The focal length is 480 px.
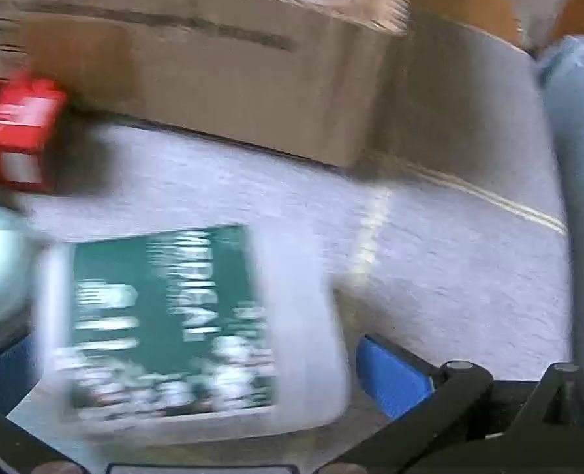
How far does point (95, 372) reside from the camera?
0.102 meters

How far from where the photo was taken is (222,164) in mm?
211

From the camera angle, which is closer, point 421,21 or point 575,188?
point 421,21

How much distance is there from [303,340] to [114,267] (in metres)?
0.051

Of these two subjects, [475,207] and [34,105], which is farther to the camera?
[475,207]

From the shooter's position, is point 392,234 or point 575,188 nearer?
point 392,234

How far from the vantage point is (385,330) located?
0.600 ft

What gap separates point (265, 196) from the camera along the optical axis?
20.6cm

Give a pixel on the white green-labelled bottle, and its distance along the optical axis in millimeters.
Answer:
[179, 334], 110 millimeters

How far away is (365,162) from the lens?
226 mm

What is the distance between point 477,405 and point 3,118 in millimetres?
194

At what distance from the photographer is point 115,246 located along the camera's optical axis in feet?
0.398

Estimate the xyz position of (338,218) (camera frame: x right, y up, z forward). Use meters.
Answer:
(0.020, 0.008, 0.206)

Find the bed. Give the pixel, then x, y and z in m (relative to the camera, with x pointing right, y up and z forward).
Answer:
(445,244), at (0.069, -0.004, 0.209)

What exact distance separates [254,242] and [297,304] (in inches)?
0.84

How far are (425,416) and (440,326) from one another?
0.117m

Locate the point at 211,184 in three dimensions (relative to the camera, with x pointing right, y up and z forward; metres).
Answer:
(-0.034, 0.022, 0.204)

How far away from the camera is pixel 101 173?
0.199 meters

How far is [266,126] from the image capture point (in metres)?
0.200
